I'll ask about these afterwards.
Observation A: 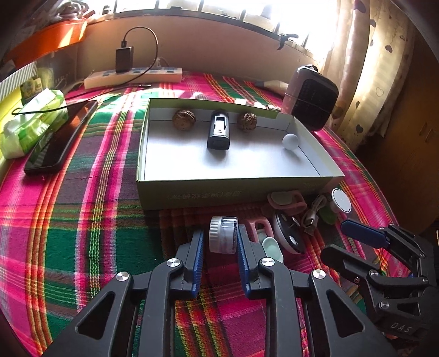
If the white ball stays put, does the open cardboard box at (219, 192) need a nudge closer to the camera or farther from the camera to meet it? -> farther
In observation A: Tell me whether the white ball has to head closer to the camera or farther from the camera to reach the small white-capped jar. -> closer
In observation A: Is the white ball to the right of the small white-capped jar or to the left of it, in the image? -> right
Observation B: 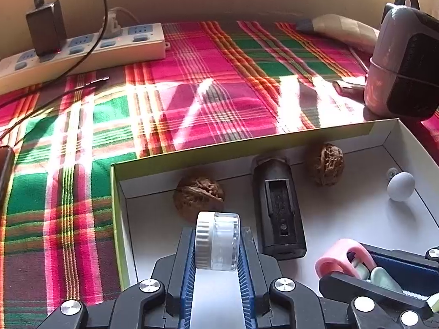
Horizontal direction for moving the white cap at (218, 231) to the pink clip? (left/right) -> right
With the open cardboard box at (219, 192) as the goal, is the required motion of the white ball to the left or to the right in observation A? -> left
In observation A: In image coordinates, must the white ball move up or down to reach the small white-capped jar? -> down
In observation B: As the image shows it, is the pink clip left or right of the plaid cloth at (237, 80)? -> right
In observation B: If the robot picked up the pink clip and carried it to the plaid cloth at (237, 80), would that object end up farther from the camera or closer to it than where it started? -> farther
